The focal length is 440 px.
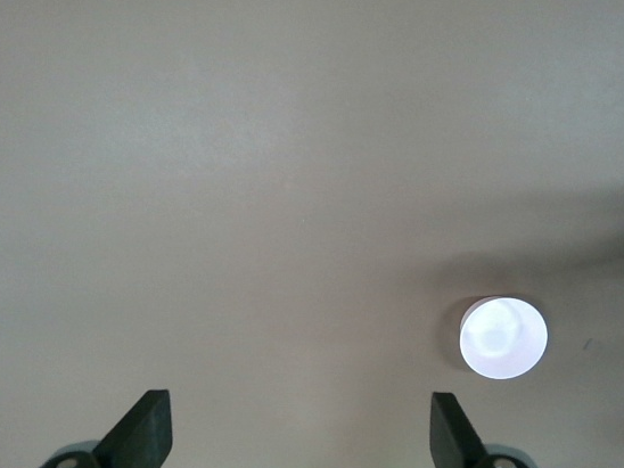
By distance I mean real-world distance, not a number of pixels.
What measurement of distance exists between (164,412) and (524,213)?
575 mm

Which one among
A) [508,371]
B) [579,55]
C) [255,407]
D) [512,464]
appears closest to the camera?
[512,464]

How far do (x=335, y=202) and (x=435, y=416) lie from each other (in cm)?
48.8

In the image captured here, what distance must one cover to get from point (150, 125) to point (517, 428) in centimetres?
69.9

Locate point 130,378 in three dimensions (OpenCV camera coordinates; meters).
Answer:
(-0.282, 0.225, 0.684)

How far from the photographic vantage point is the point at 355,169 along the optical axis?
1.994 feet

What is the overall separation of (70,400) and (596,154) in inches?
33.81

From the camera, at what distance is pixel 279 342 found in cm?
65.6

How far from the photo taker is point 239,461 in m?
0.693

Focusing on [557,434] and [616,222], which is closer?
[616,222]

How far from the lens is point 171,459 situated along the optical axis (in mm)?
702

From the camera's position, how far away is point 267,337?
25.83 inches

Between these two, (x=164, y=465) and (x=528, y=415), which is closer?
(x=528, y=415)

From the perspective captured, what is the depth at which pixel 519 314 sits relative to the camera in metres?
0.607

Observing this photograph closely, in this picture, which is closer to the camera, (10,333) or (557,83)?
(557,83)

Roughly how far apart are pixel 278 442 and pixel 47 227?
18.71 inches

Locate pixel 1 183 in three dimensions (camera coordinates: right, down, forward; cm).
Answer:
(-44.6, -7.2, 64.9)

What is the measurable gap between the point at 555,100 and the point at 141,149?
56.2cm

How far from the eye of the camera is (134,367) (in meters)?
0.680

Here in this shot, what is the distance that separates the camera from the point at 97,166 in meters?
0.635

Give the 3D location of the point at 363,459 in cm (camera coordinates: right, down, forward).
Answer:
(8.2, 35.6, 67.6)

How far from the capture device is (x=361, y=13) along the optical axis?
0.575m

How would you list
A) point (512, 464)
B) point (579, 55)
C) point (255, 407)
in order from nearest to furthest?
point (512, 464), point (579, 55), point (255, 407)
